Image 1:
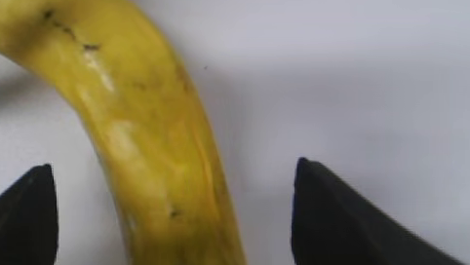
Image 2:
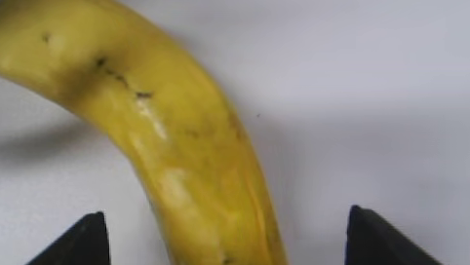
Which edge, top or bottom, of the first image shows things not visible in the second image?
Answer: Bottom
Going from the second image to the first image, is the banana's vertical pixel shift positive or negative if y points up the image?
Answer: Positive
